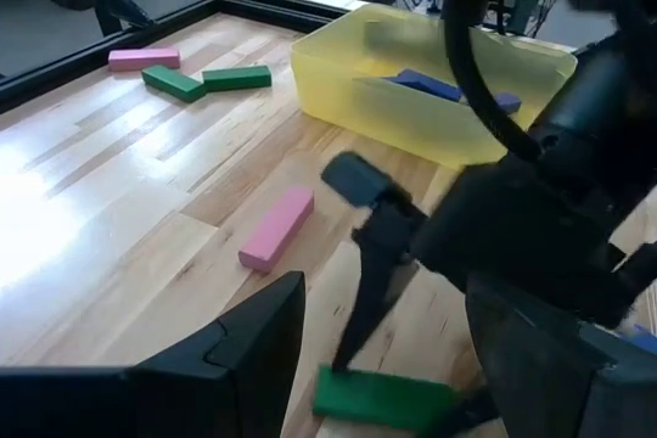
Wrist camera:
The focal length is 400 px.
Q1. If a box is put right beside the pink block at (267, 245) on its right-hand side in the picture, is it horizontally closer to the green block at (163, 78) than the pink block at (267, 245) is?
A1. No

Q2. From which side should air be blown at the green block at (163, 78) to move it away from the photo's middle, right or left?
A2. Right

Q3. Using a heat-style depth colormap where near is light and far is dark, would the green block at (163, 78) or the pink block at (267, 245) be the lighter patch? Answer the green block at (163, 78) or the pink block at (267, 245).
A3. The pink block

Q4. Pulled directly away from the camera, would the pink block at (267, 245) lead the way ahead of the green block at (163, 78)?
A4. No

